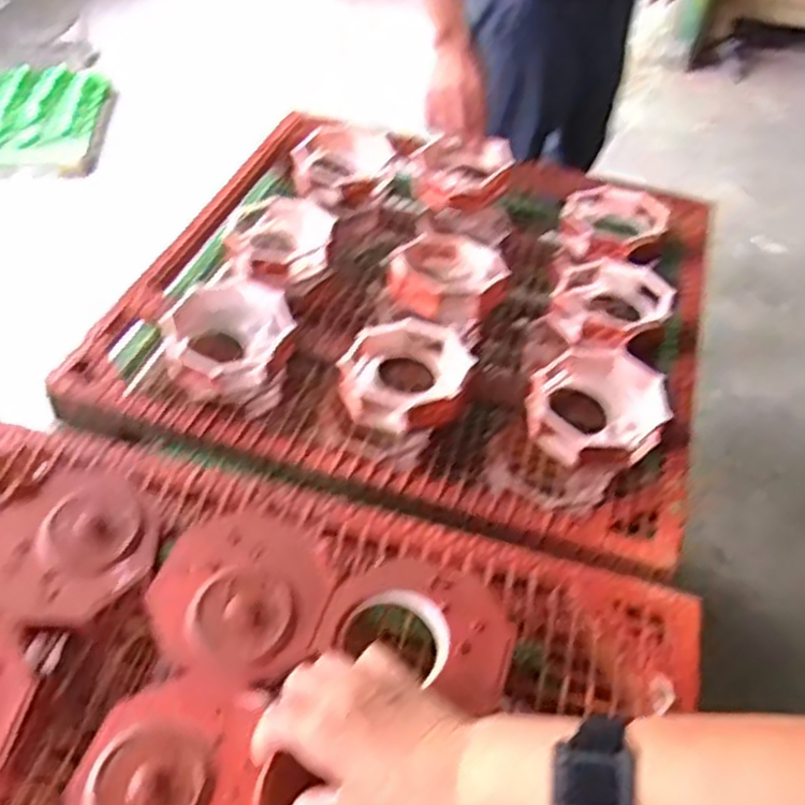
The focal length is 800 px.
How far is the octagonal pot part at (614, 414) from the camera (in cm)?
76.1
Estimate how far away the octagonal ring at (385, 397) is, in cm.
77.2
